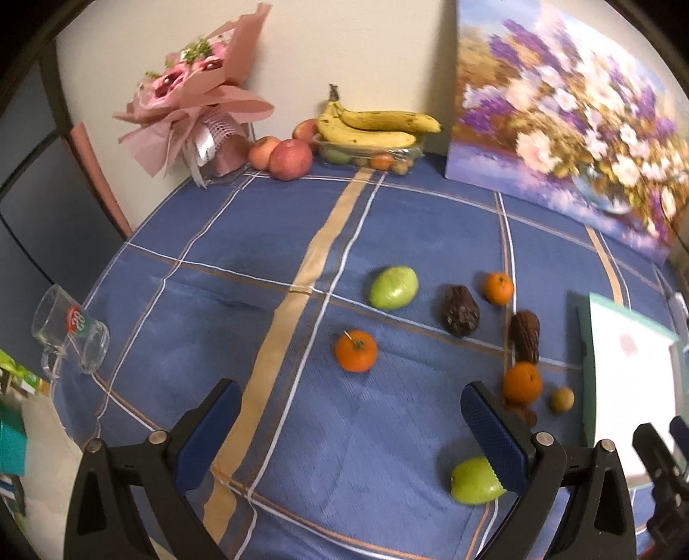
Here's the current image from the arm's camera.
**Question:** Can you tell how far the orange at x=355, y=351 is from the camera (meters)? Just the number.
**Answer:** 0.212

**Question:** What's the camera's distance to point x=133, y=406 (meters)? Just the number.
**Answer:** 0.207

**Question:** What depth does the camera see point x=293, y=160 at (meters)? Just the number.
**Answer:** 0.379

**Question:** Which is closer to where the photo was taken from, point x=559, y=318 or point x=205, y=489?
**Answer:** point x=205, y=489

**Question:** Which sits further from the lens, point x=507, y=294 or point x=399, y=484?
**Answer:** point x=507, y=294

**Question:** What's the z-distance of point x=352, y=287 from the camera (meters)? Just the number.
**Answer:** 0.278

